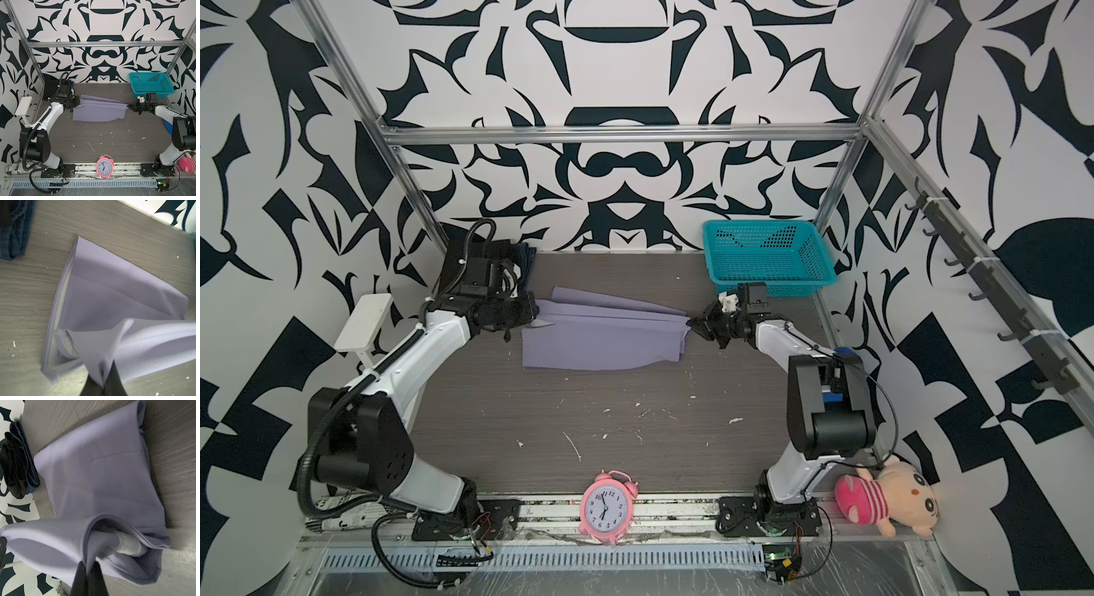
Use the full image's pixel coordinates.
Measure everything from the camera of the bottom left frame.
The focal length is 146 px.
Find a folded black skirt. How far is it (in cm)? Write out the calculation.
Position in the image: (12, 467)
Edge pixels: (0, 465), (31, 455)
Size in pixels = sqrt((31 - 0)^2 + (465 - 455)^2) = 33 px
True size ≈ 12.9 cm
Depth = focal length * true size / size in pixels = 146 * 12.9 / 33 = 57.1 cm
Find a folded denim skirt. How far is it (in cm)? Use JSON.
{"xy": [28, 461], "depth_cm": 55.5}
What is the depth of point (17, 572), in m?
0.724
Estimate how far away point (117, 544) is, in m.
0.127
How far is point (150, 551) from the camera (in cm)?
16.8
